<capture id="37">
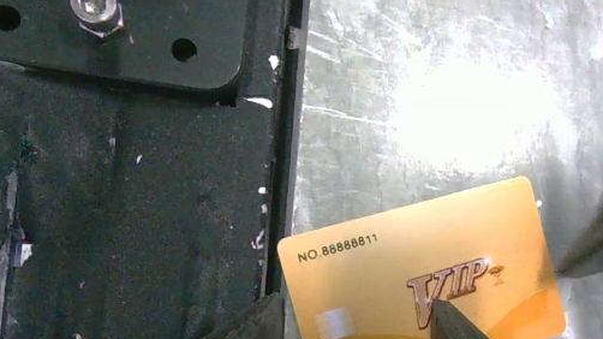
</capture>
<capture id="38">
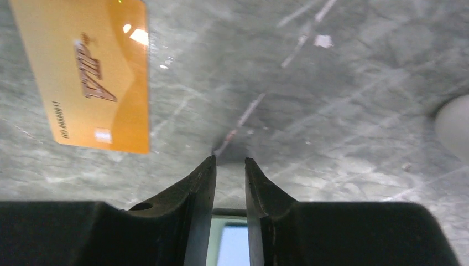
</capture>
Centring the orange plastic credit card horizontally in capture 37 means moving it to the left.
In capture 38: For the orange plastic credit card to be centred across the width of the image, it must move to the right.
